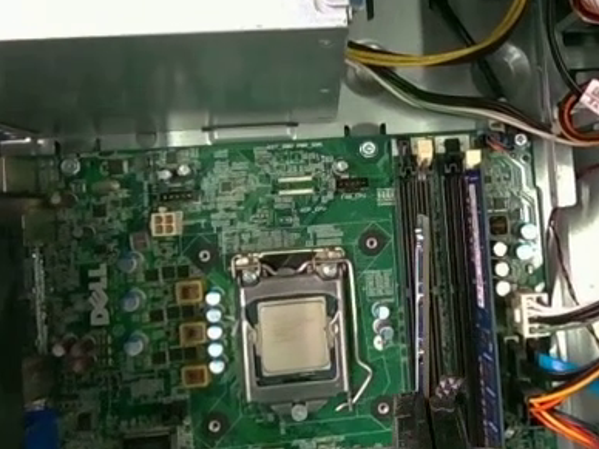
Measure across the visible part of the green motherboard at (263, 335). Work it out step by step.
Physical size ≈ 16.0 cm
Edge pixels: (44, 348), (409, 328)
Apparent size = √((409 − 44)² + (348 − 328)²) = 366 px
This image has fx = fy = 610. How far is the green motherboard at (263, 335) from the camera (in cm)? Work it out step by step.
Distance = focal length × physical size ÷ apparent size = 610 × 16.0 ÷ 366 = 26.7 cm
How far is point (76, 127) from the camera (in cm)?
25.7
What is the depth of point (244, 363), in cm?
26.6
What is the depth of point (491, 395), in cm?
25.6
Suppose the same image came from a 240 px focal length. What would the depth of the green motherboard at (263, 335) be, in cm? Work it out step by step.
Distance = focal length × physical size ÷ apparent size = 240 × 16.0 ÷ 366 = 10.5 cm
